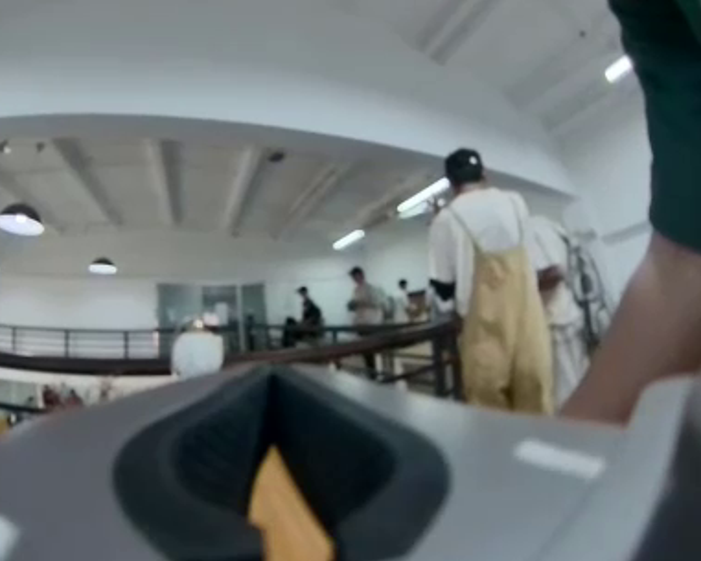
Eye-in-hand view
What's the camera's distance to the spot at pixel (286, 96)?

1.37 m

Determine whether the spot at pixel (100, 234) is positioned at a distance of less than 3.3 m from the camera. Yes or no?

no

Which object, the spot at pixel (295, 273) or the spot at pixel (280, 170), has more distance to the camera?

the spot at pixel (295, 273)

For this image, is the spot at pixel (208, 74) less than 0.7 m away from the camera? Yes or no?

no

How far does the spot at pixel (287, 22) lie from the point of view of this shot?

1.50 m

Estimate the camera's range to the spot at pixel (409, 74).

2.07 m

